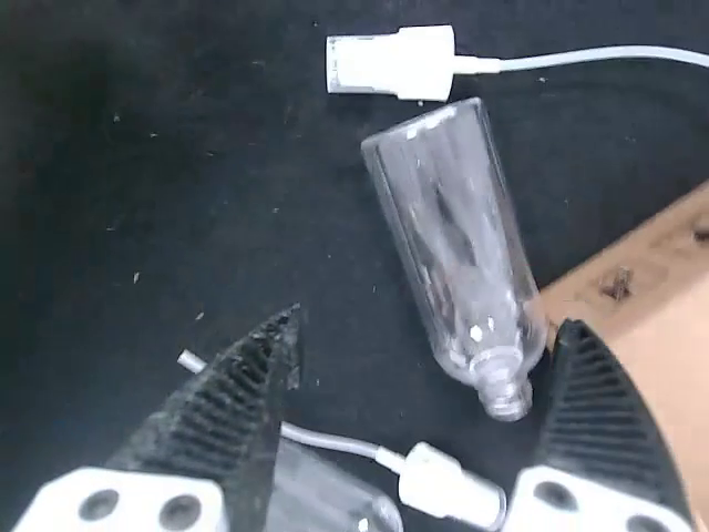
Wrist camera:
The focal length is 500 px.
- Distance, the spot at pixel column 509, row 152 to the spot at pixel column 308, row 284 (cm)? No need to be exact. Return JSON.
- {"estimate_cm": 9}
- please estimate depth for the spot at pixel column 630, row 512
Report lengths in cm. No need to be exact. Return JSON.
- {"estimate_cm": 7}
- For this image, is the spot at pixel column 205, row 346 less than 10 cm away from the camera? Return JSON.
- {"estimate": false}
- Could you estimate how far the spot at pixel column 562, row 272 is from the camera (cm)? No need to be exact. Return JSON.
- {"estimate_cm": 20}
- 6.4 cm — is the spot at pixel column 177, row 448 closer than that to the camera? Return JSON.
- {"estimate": false}
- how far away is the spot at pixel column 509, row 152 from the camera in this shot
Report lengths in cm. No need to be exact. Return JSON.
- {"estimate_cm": 18}
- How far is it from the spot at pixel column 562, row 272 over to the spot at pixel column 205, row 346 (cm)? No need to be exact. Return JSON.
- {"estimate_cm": 14}
